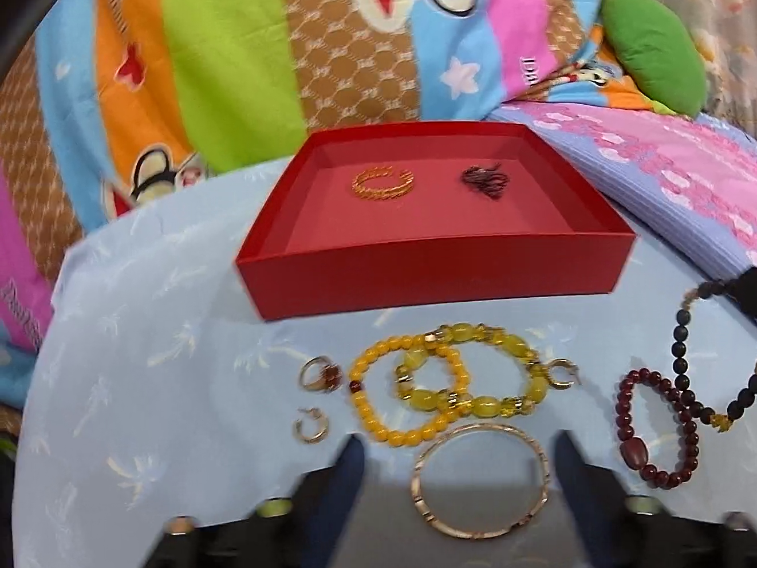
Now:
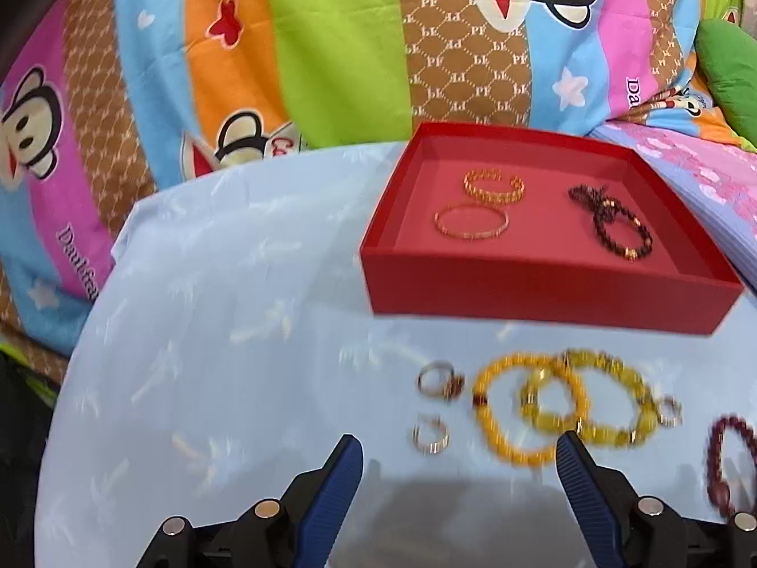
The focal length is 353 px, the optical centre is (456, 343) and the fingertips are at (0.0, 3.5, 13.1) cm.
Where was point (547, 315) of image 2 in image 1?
[430, 295]
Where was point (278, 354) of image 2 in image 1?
[184, 372]
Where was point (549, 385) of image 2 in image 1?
[425, 363]
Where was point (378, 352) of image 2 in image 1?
[267, 356]
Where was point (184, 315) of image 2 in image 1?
[110, 349]
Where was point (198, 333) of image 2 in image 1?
[122, 364]
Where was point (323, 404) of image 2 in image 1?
[222, 411]
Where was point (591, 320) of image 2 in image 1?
[477, 294]
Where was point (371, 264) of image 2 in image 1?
[250, 273]
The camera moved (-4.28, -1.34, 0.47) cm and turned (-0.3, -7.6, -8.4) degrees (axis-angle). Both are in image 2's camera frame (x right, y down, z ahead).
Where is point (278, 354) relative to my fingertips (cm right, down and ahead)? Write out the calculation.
In image 1: (184, 372)
Lens distortion: too large to triangulate
Depth ≈ 19.5 cm
Right of the camera ≈ -10.8 cm
Down from the camera ≈ 0.7 cm
From the fingertips = (right, down, depth) - fingertips = (-10.8, 0.7, 19.5) - (0.0, 3.5, 13.1) = (-10.8, -2.8, 6.4) cm
Between the fingers? no
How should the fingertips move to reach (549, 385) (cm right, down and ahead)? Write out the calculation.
In image 1: (425, 363)
Lens distortion: small
Without the rotation = (425, 363) rotated by (0.3, 7.6, 8.4) degrees = (469, 360)
Parallax in x = 469 - 549 = -80 px
Pixels from centre = 469 - 456 = 13 px
Depth = (focal length · move right - pixels from centre · move ahead) / parallax = (353 · (-4.28) - 13 · 0.47) / (-80) = (-1510.84 - 6.11) / (-80) = -1516.95 / (-80) = 19.0 cm
Right of the camera ≈ 5.2 cm
Down from the camera ≈ 2.3 cm
From the fingertips = (right, down, depth) - fingertips = (5.2, 2.3, 19.0) - (0.0, 3.5, 13.1) = (5.2, -1.2, 5.9) cm
Between the fingers? no
